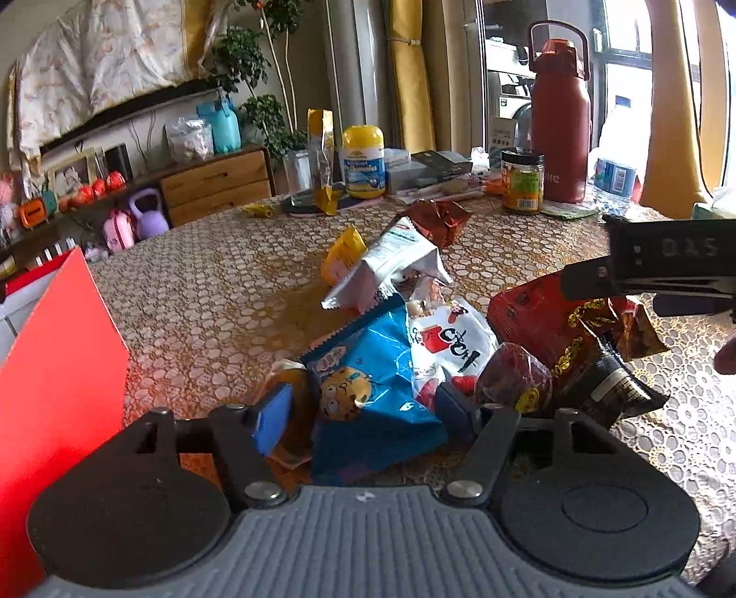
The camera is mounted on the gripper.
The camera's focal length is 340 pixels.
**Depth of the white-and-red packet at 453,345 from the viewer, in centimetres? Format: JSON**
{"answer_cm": 18.8}

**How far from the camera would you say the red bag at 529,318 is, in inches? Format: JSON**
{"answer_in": 7.7}

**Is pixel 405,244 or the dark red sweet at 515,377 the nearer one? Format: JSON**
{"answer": "dark red sweet at 515,377"}

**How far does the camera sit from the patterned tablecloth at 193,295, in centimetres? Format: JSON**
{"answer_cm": 32.4}

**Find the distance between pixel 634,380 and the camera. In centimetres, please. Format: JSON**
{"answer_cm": 12.9}

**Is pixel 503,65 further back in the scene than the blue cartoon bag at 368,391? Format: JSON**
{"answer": true}

